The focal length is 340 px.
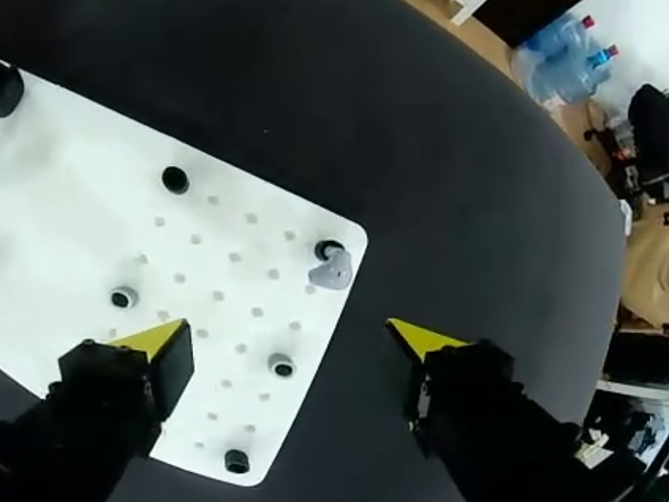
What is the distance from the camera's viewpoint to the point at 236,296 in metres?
0.150

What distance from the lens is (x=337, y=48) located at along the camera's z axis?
17.9 centimetres

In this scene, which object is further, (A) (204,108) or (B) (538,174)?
(B) (538,174)

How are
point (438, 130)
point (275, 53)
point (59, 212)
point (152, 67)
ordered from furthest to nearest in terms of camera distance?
point (438, 130)
point (275, 53)
point (152, 67)
point (59, 212)

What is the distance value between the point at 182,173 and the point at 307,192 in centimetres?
6.4

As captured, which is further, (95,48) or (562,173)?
(562,173)

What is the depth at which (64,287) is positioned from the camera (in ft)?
0.396

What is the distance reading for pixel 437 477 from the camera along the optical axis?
196mm

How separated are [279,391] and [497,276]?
0.158 meters

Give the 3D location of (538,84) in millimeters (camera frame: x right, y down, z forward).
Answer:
(1013, -745, 1246)

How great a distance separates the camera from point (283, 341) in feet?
0.515

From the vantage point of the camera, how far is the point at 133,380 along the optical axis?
0.060 meters

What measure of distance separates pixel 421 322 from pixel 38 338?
0.686ft

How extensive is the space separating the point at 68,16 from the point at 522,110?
351mm

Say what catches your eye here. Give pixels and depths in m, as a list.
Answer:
- board [83,209]: 0.125 m
- small lavender earbud [329,270]: 0.131 m

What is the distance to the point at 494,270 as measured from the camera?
0.695ft

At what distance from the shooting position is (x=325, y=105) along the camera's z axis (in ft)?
0.574

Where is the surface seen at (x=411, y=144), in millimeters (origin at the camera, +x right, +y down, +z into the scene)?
(48, -63, 193)
